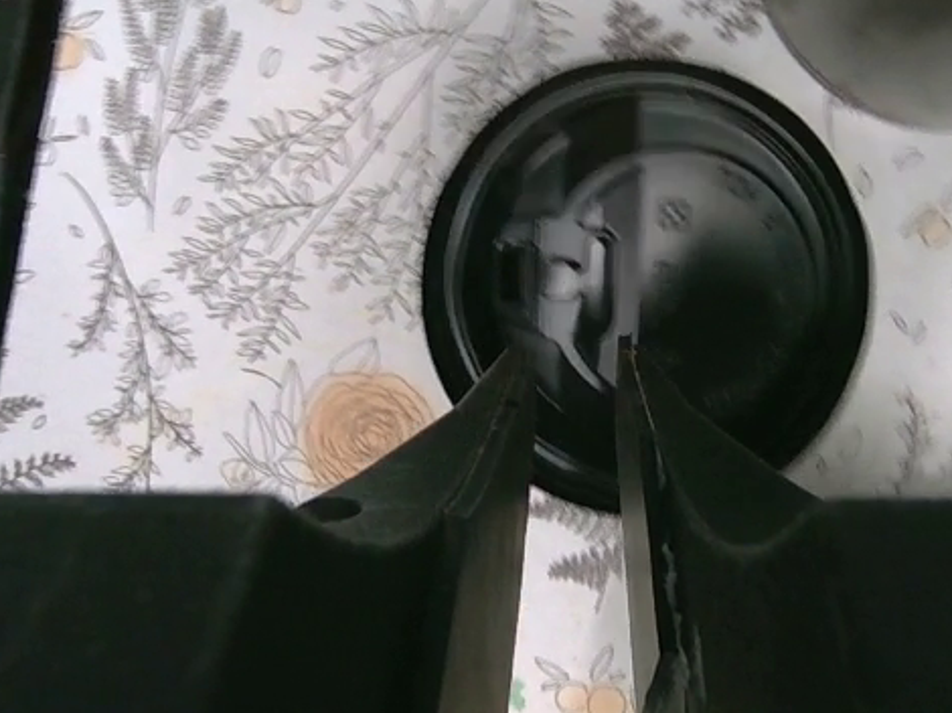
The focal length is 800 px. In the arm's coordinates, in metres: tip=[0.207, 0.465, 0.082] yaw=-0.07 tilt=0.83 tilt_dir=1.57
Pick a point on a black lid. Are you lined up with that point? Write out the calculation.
Black lid: pixel (665, 181)
Where the gripper would land if lowered straight down: (587, 341)
Offset right in the image ≈ 0.018 m
Offset up in the image ≈ 0.034 m
Image right, in the arm's axes = (cos(yaw), sin(yaw)) = (cos(-0.07), sin(-0.07)) = (0.998, -0.070)
Image up, in the arm's axes = (-sin(yaw), cos(yaw)) = (0.070, 0.998)
Move = offset right · image right + offset up · image up = 0.018 · (0.998, -0.070) + 0.034 · (0.070, 0.998) = (0.020, 0.033) m
Goal = tip + move = (0.207, 0.465) + (0.020, 0.033) = (0.227, 0.498) m
Length of the move = √(0.020² + 0.033²) = 0.039 m
Lined up (within 0.02 m)? 0.039 ≥ 0.02, so no
